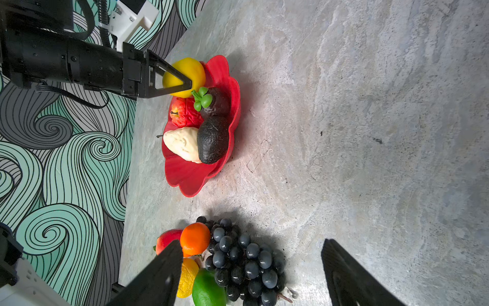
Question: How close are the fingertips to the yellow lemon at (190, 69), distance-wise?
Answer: 30.2 centimetres

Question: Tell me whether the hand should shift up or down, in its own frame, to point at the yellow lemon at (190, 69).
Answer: up

